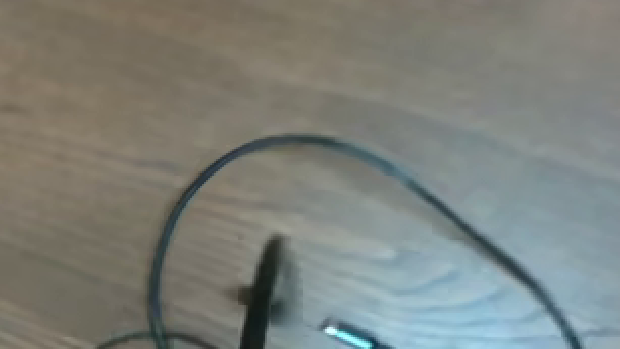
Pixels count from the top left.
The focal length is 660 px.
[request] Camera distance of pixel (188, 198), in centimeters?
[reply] Around 40.5 cm
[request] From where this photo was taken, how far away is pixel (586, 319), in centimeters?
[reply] Around 40.4 cm
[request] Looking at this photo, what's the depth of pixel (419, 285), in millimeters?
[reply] Around 402 mm
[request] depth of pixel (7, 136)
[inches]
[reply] Around 16.1 in
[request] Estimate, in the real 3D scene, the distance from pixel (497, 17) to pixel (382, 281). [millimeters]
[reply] Around 191 mm
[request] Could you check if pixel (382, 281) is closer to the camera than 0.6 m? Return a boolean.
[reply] True
